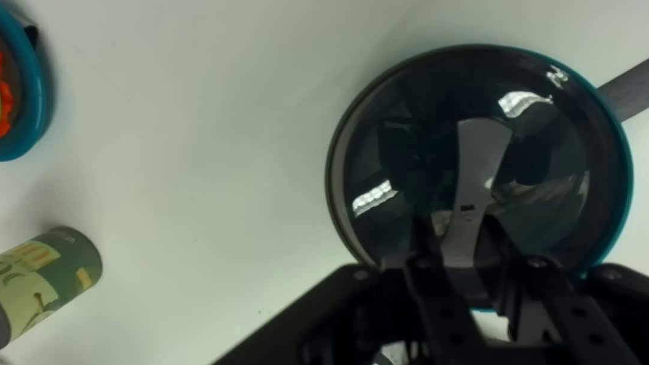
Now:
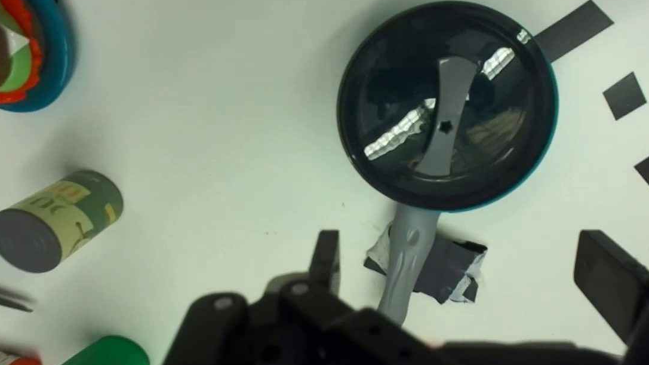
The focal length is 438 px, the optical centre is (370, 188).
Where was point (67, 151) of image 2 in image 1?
[44, 205]
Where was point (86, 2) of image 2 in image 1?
[65, 43]
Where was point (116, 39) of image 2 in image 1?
[95, 83]
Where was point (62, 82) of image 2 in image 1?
[37, 129]
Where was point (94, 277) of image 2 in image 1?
[71, 344]
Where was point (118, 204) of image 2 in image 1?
[95, 267]
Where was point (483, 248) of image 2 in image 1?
hidden
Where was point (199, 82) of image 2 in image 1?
[184, 134]
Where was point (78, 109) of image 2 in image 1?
[56, 160]
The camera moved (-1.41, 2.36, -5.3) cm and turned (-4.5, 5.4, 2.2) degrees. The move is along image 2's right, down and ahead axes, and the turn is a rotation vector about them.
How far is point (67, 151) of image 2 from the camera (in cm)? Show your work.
Match in image 1: (44, 205)
Lens distortion: small
Without the rotation = (44, 205) rotated by (4.5, -5.4, -2.2) degrees = (-24, 185)
Parallax in x = -24 - 67 = -91 px
Pixels from centre = -24 - 370 = -394 px
Depth = (focal length * move right - pixels from centre * move ahead) / parallax = (438 * (-1.41) - (-394) * (-5.3)) / (-91) = (-617.58 - 2088.2) / (-91) = -2705.78 / (-91) = 29.7 cm
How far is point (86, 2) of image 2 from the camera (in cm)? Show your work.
Match in image 1: (65, 43)
Lens distortion: small
Without the rotation = (65, 43) rotated by (4.5, -5.4, -2.2) degrees = (-19, 5)
Parallax in x = -19 - 86 = -105 px
Pixels from centre = -19 - 370 = -389 px
Depth = (focal length * move right - pixels from centre * move ahead) / parallax = (438 * (-1.41) - (-389) * (-5.3)) / (-105) = (-617.58 - 2061.7) / (-105) = -2679.28 / (-105) = 25.5 cm
